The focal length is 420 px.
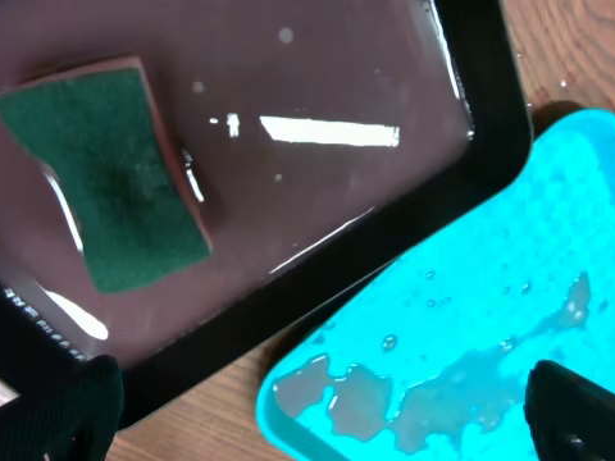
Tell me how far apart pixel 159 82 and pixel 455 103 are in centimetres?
15.5

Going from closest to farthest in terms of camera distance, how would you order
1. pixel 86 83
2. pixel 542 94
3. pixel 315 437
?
pixel 86 83 → pixel 542 94 → pixel 315 437

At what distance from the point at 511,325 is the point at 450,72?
0.194m

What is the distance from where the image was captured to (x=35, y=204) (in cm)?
19.3

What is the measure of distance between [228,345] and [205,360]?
14 millimetres

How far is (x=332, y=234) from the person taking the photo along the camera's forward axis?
238 mm

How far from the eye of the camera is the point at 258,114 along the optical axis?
20.5 cm

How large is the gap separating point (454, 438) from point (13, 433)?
0.348m

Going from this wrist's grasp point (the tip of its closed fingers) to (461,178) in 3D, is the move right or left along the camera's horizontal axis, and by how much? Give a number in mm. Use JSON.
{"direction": "right", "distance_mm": 85}

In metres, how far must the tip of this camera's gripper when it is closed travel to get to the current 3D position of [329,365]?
0.186

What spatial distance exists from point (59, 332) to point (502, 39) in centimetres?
26.0

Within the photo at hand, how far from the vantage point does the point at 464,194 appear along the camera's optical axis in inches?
8.83

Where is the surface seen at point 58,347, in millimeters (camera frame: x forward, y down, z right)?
(216, 60, -127)

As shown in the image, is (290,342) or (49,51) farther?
(290,342)

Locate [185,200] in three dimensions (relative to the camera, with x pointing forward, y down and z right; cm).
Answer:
(18.9, -1.3, -5.4)

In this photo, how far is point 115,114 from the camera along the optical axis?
0.539 ft

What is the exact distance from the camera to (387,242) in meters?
0.222

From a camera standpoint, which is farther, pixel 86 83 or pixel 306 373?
pixel 306 373

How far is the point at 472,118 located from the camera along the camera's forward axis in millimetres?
233

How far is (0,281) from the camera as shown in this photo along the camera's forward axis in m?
0.200

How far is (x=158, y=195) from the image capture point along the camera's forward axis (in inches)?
7.04

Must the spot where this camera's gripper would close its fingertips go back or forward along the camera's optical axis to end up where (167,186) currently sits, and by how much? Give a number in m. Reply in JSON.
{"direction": "forward", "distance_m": 0.084}

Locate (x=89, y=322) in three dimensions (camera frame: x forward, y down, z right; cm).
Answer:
(21.9, 4.7, -11.3)

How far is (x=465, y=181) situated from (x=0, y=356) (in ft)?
0.790

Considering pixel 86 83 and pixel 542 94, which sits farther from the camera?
pixel 542 94

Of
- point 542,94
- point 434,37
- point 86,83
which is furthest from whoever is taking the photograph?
point 542,94

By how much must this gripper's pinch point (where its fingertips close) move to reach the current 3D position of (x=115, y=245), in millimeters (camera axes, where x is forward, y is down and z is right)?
(86, -28, -85)
